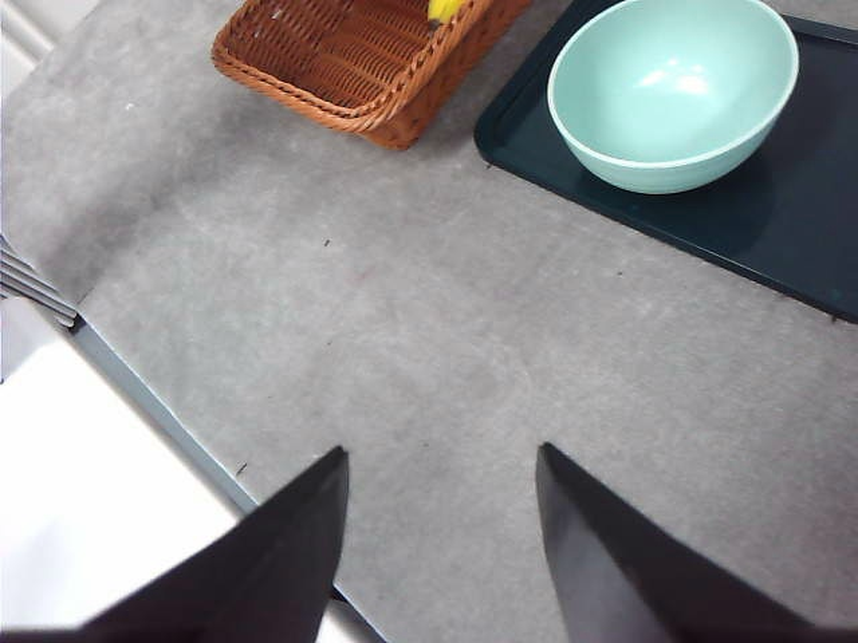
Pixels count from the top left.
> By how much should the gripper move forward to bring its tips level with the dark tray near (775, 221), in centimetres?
Approximately 21.2 centimetres.
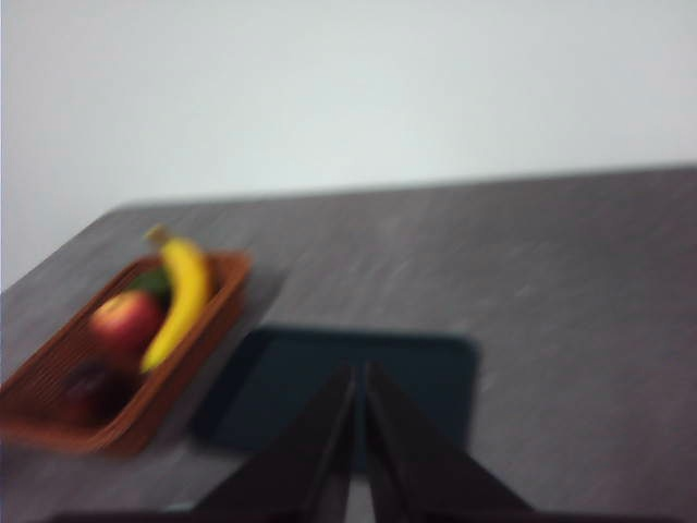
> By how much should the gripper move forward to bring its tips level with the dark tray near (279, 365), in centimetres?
Approximately 35.1 centimetres.
